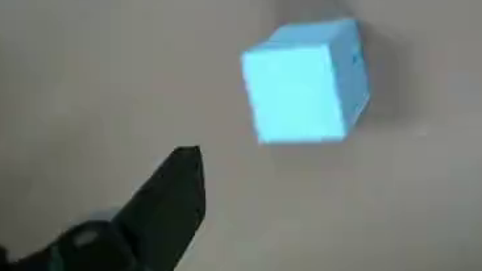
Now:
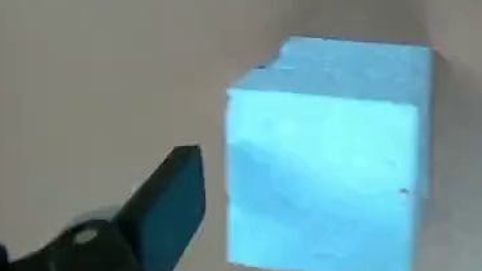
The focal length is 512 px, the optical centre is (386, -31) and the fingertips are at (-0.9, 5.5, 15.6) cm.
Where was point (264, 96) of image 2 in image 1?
[260, 55]
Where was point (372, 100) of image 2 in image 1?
[309, 46]
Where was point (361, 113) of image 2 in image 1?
[306, 53]
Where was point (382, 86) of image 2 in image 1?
[317, 37]
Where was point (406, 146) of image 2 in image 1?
[329, 65]
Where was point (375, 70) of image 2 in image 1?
[319, 33]
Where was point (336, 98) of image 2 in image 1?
[294, 48]
